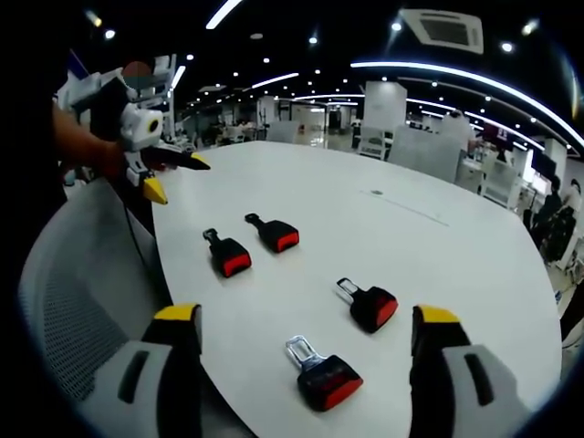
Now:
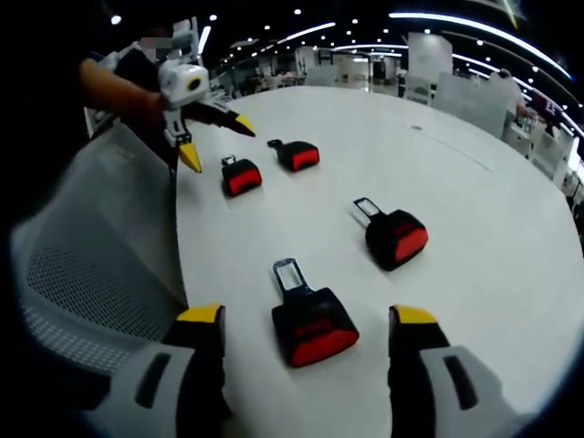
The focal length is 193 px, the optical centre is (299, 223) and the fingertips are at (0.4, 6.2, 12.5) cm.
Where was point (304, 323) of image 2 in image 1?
[326, 382]
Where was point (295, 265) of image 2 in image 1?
[303, 340]
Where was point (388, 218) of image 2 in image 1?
[367, 294]
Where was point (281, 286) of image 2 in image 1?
[297, 359]
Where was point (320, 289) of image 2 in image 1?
[329, 357]
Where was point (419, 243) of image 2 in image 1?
[392, 309]
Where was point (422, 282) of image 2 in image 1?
[398, 336]
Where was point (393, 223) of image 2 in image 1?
[373, 298]
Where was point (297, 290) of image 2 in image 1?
[311, 360]
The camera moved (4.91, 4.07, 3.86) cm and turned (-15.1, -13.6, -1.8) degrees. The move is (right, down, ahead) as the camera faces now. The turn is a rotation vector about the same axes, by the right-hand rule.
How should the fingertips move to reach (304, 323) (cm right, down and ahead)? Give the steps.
Match in image 1: (326, 382)
Lens distortion: too large to triangulate
Depth by eye ≈ 10.9 cm
Right of the camera ≈ 0.4 cm
Down from the camera ≈ 6.2 cm
Offset = (right, down, depth) − fingertips = (0.4, 6.2, 10.9) − (0.4, 6.2, 12.5) = (0.0, 0.0, -1.6) cm
Would closing now pinch that exact spot? yes
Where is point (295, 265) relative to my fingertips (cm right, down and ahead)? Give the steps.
Match in image 1: (303, 340)
Lens distortion: significant, but it mostly cancels in the depth
With the camera's turn undone = (303, 340) rotated by (15.1, 13.6, 1.8) degrees = (344, 282)
Disparity in x = 344 − 295 = 49 px
Pixels from centre = 344 − 299 = 45 px
Depth = (focal length × move right − pixels from centre × move ahead) / disparity = (193 × 4.91 − 45 × 3.86) / 49 = (947.63 − 173.7) / 49 = 773.93 / 49 = 15.8 cm
Right of the camera = (x − centre x) × depth / focal length = (295 − 299) × 15.8 / 193 = -0.3 cm
Down from the camera = (y − centre y) × depth / focal length = (265 − 223) × 15.8 / 193 = 3.4 cm
Offset = (right, down, depth) − fingertips = (-0.3, 3.4, 15.8) − (0.4, 6.2, 12.5) = (-0.7, -2.8, 3.3) cm
Would closing now pinch that exact spot? no
